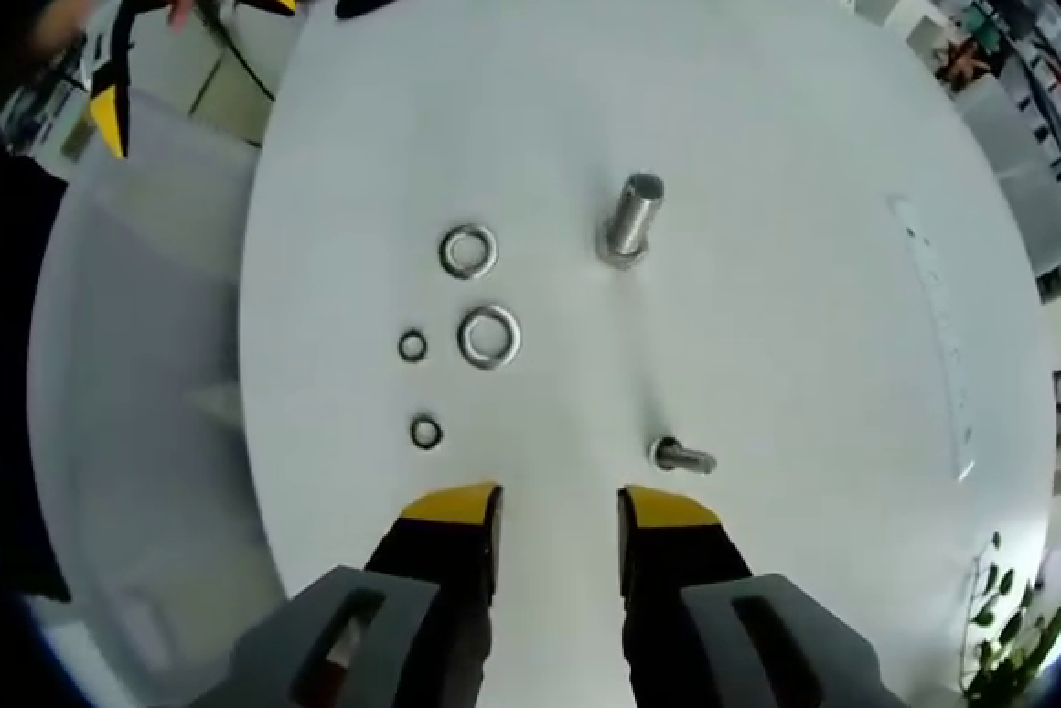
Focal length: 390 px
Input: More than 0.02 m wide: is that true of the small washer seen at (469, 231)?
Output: yes
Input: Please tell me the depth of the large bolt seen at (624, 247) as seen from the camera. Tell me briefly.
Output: It's roughly 0.211 m from the lens.
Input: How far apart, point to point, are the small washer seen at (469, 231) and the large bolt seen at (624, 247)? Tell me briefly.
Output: Around 0.093 m, point to point.
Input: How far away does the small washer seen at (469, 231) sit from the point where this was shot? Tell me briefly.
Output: Estimated at 0.229 m.
